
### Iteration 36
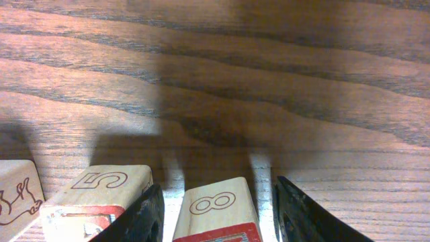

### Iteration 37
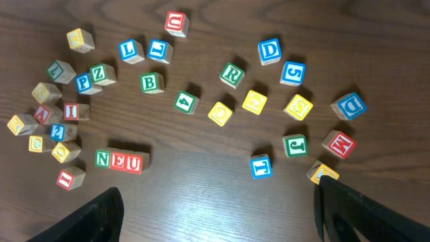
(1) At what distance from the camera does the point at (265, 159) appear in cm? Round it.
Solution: I'd estimate 34 cm.
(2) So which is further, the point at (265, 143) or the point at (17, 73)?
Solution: The point at (17, 73) is the more distant one.
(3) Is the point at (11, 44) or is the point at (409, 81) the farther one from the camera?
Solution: I'd go with the point at (11, 44).
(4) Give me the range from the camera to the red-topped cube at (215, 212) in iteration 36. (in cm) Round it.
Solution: The depth is 8 cm.
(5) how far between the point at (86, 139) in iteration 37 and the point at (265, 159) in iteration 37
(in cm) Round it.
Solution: roughly 34 cm
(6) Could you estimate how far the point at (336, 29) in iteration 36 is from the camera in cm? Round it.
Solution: That's 8 cm.
